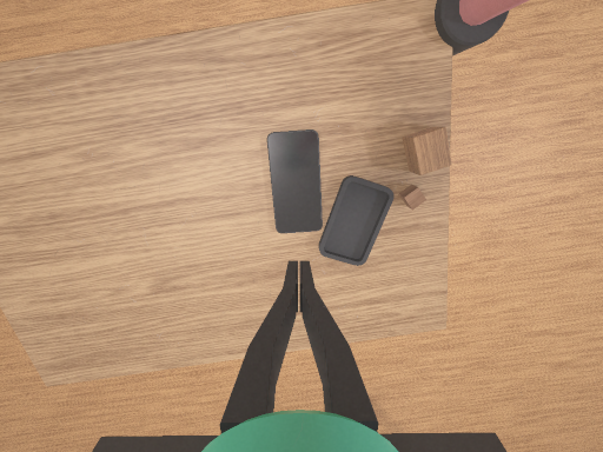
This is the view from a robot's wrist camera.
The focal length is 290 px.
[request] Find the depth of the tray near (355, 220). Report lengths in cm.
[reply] 46.7 cm
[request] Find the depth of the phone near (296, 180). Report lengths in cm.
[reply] 43.8 cm
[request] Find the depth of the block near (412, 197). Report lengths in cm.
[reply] 43.5 cm
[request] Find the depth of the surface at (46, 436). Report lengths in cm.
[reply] 172.6 cm
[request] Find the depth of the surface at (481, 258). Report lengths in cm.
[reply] 143.7 cm
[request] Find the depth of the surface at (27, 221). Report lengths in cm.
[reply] 45.2 cm
